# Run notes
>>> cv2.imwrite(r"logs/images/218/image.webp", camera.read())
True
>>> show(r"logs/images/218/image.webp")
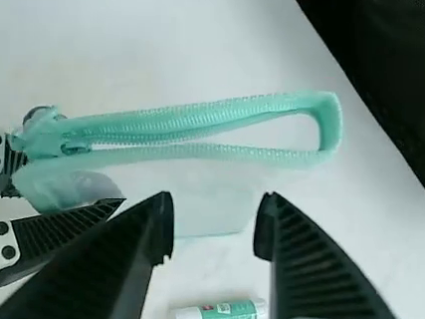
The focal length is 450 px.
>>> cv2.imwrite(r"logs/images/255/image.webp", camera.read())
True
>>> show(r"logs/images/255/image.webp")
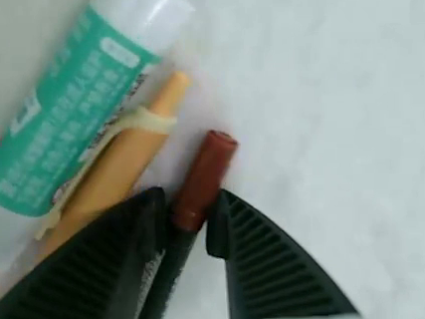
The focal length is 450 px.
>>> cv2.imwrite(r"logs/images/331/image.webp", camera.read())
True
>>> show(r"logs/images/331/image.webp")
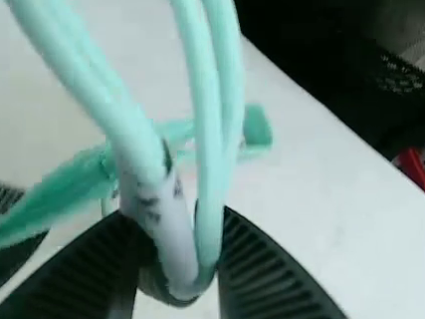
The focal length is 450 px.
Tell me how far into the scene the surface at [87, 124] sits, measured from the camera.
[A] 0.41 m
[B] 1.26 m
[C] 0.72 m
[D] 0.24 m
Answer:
[A] 0.41 m
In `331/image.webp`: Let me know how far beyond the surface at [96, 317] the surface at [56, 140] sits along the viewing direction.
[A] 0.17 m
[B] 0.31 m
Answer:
[B] 0.31 m
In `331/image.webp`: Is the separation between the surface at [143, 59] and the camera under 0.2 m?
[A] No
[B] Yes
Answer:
[A] No
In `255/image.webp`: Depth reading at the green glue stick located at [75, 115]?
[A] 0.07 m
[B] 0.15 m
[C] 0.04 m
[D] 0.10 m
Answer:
[D] 0.10 m
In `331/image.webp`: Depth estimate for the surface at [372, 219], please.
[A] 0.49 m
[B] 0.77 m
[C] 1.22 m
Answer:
[A] 0.49 m
